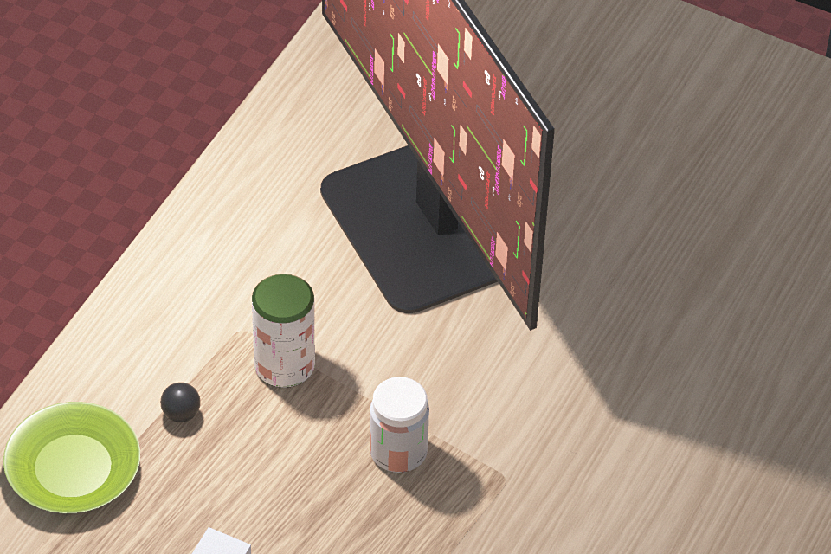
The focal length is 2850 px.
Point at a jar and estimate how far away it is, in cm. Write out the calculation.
Position in the image: (399, 425)
Edge pixels: (397, 472), (401, 377)
Apparent size = √((401 − 397)² + (472 − 377)²) = 95 px
Real size ≈ 10.5 cm
Depth = focal length × real size / apparent size = 2850 × 10.5 / 95 = 315.0 cm
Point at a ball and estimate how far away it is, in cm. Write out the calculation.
Position in the image: (180, 402)
Edge pixels: (160, 402), (200, 402)
Apparent size = 200 − 160 = 40 px
Real size ≈ 4.2 cm
Depth = focal length × real size / apparent size = 2850 × 4.2 / 40 = 299.2 cm
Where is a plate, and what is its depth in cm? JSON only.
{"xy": [71, 457], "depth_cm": 300.2}
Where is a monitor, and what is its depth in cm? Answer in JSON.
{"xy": [452, 162], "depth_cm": 303.5}
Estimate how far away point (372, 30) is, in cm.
312.8
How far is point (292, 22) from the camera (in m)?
4.533
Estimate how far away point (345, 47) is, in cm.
323.7
